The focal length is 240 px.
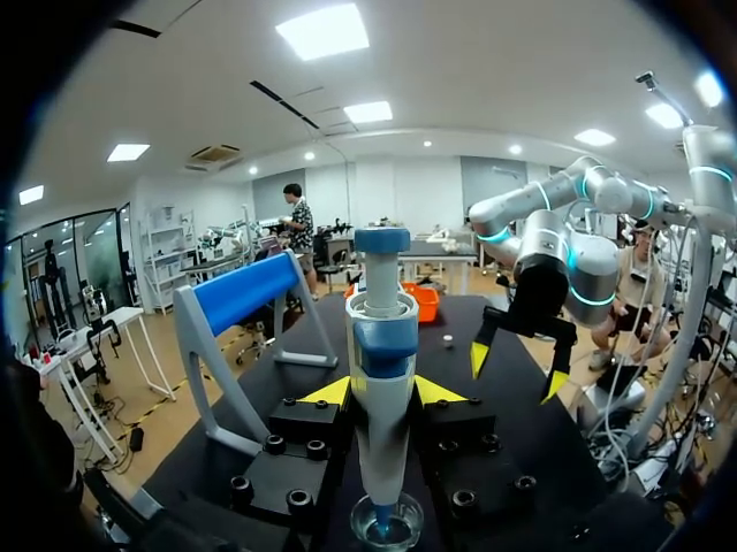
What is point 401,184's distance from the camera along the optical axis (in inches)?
200.83

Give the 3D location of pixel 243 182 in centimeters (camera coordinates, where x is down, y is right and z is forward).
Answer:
(-288.2, -371.4, 549.0)

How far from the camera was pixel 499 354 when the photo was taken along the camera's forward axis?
1.753ft

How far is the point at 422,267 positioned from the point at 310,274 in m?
2.226

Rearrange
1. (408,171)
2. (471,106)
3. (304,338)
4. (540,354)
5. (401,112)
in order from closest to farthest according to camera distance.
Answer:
(304,338)
(540,354)
(471,106)
(401,112)
(408,171)

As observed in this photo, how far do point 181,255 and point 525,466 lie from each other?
17.286 ft

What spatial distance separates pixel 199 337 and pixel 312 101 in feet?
10.279

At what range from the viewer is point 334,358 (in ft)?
1.792

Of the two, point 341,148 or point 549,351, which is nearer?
point 549,351

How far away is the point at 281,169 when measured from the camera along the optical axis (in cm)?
511.9

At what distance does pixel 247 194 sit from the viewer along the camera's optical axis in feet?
18.493

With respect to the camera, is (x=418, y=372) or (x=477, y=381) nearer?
(x=477, y=381)

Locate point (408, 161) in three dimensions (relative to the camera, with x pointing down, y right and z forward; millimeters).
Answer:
(-2827, 643, 4943)

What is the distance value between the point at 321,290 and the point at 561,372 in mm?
3722

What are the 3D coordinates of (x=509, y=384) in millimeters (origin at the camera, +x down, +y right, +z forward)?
(199, 265, 421)

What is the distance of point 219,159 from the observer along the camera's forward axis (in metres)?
3.315

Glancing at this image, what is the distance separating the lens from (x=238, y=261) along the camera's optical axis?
9.754ft

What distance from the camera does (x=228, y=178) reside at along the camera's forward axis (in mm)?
4676

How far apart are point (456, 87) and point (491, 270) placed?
11.549ft

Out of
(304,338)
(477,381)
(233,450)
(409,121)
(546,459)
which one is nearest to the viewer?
(546,459)

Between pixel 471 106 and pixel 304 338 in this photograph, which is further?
pixel 471 106

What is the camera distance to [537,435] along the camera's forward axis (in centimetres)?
28.2

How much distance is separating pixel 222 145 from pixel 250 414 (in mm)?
4244
